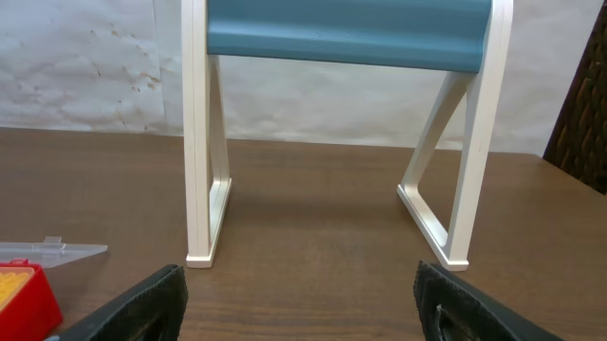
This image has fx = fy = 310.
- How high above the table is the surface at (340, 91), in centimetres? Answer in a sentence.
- It's 11 centimeters up.
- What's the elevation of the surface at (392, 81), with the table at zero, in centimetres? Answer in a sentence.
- It's 13 centimeters up.
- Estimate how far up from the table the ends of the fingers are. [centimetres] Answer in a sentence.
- The drop is 18 centimeters.
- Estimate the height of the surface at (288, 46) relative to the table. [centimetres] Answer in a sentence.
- Its height is 22 centimeters.
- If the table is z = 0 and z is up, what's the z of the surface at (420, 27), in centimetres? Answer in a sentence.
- Its height is 24 centimeters.
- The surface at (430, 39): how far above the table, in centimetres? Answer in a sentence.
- Its height is 23 centimeters.
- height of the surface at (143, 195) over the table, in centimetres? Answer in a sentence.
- Its height is 0 centimeters.
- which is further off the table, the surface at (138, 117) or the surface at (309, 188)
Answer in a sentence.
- It's the surface at (138, 117).
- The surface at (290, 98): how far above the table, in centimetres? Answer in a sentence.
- Its height is 9 centimeters.
